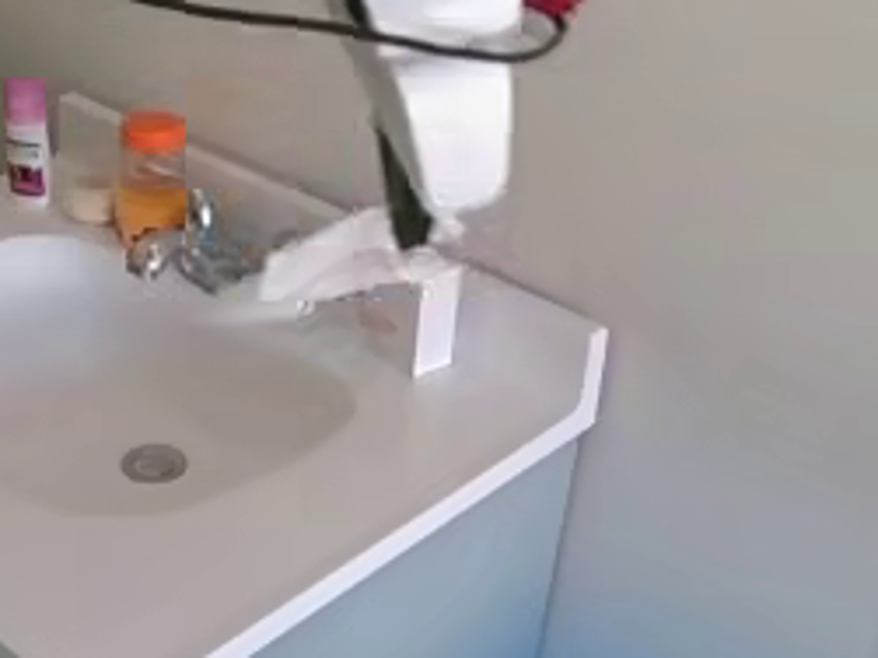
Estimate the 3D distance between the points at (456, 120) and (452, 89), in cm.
1.4
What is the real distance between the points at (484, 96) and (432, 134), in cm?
2.7
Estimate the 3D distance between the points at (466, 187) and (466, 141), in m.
0.02
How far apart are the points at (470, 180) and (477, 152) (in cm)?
1.4
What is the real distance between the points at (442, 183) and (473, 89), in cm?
4.5
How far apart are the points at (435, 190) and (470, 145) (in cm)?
2.6
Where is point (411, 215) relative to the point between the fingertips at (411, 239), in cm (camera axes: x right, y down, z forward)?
-0.2, -0.8, -2.8
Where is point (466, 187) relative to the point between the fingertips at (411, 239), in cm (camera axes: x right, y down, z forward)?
1.3, 0.1, -14.9
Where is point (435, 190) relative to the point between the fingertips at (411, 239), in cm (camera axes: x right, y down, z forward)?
-0.2, 0.3, -15.1
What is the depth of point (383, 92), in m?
0.65
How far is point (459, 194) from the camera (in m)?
0.62
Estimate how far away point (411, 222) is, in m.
0.74
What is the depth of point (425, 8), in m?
0.56
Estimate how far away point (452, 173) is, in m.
0.61
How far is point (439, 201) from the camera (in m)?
0.62
